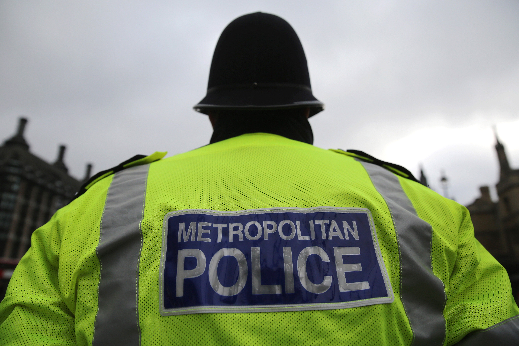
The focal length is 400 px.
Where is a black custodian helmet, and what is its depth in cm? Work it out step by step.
Position in the image: (258, 68)
Endpoints: (210, 69), (307, 67)
Apparent size = √((307 − 210)² + (69 − 67)²) = 97 px
Actual size ≈ 19.2 cm
Depth = focal length × actual size ÷ apparent size = 400 × 19.2 ÷ 97 = 79.2 cm
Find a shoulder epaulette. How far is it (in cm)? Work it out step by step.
Position in the image: (378, 162)
Endpoints: (330, 149), (421, 183)
Apparent size = √((421 − 330)² + (183 − 149)²) = 97 px
Actual size ≈ 14.9 cm
Depth = focal length × actual size ÷ apparent size = 400 × 14.9 ÷ 97 = 61.4 cm
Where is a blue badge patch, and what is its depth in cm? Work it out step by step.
Position in the image: (270, 261)
Endpoints: (162, 263), (382, 261)
Apparent size = √((382 − 162)² + (263 − 261)²) = 220 px
Actual size ≈ 26.1 cm
Depth = focal length × actual size ÷ apparent size = 400 × 26.1 ÷ 220 = 47.5 cm
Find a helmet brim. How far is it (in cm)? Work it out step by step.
Position in the image: (259, 100)
Endpoints: (193, 106), (322, 102)
Apparent size = √((322 − 193)² + (106 − 102)²) = 129 px
Actual size ≈ 24.0 cm
Depth = focal length × actual size ÷ apparent size = 400 × 24.0 ÷ 129 = 74.4 cm
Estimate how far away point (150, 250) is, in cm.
47.8
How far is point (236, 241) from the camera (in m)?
0.48
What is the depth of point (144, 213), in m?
0.51
